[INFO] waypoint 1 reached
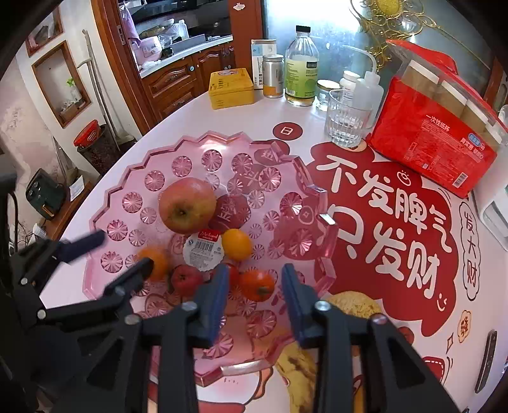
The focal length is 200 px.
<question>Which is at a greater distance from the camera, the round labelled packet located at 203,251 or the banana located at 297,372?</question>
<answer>Farther: the round labelled packet</answer>
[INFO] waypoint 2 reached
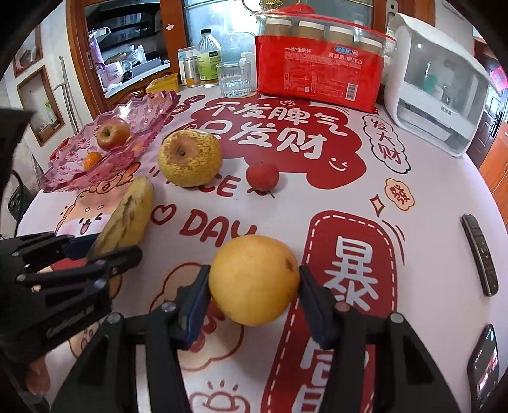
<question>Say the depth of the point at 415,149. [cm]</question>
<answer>26.7 cm, roughly.</answer>
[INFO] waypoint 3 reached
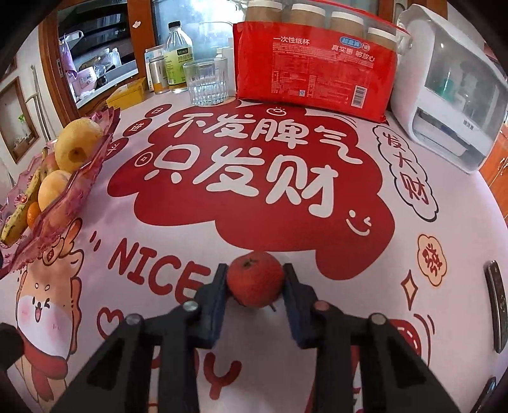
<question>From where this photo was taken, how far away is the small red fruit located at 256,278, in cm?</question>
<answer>About 9.5 cm from the camera.</answer>
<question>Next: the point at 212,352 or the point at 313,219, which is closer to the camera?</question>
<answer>The point at 212,352 is nearer.</answer>
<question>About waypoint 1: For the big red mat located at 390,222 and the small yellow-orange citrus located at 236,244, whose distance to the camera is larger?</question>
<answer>The big red mat is the more distant one.</answer>
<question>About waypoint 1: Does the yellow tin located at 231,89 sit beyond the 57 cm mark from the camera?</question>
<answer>No.</answer>
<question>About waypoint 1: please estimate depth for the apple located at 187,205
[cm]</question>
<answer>It's about 19.5 cm away.</answer>
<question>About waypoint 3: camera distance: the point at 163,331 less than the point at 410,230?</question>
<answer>Yes.</answer>
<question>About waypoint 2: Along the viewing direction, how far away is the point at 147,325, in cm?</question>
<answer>Roughly 6.5 cm.</answer>
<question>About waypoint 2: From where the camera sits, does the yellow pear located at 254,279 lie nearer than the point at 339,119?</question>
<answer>Yes.</answer>
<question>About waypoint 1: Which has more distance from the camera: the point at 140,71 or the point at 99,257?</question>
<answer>The point at 140,71.</answer>
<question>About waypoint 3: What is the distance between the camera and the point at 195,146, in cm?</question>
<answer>I'd say 21.7 cm.</answer>
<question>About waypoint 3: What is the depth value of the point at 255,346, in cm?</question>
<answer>9.9 cm from the camera.</answer>
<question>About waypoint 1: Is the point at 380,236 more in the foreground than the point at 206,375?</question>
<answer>No.</answer>
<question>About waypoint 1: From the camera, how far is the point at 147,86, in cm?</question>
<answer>81.5 cm or so.</answer>
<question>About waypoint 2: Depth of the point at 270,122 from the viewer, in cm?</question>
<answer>I'd say 30.0 cm.</answer>
